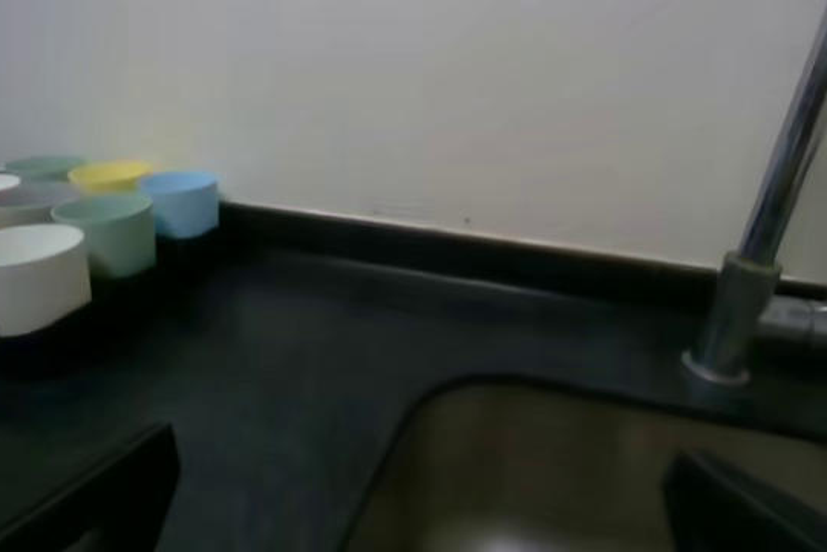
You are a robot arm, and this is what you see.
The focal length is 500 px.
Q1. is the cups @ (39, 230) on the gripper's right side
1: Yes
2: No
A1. 2

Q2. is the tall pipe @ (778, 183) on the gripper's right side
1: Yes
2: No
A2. 1

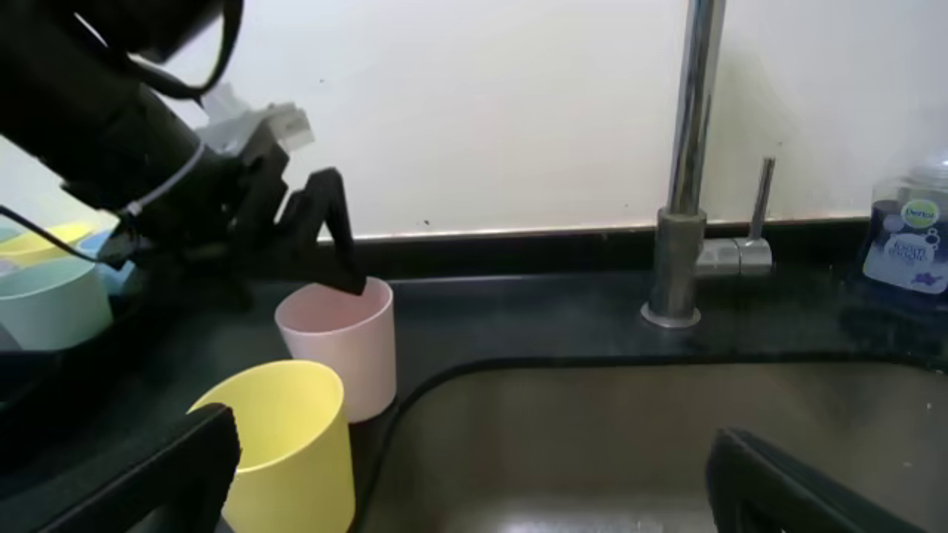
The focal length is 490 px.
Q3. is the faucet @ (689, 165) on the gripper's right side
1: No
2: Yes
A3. 2

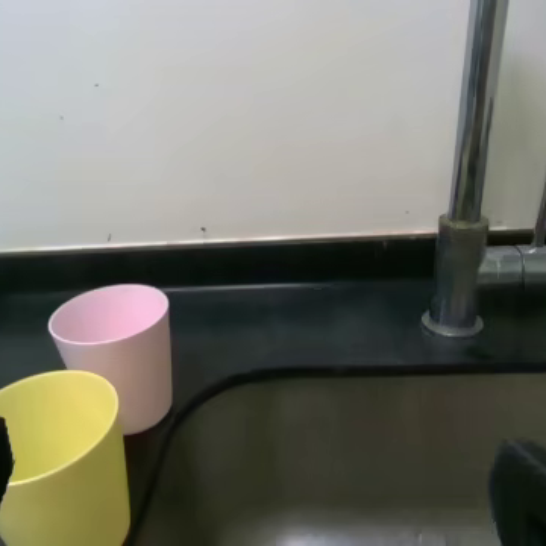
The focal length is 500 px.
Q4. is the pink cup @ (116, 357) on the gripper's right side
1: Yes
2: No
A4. 2

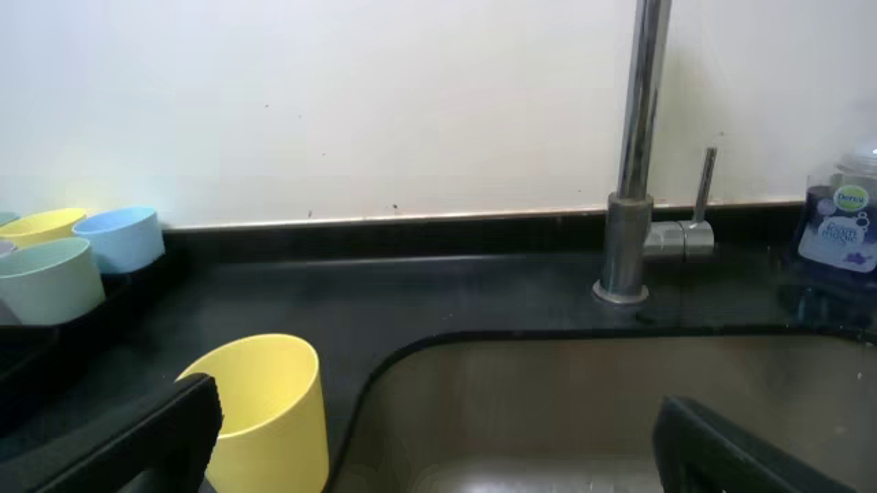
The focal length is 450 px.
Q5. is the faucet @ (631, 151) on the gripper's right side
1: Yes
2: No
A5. 1

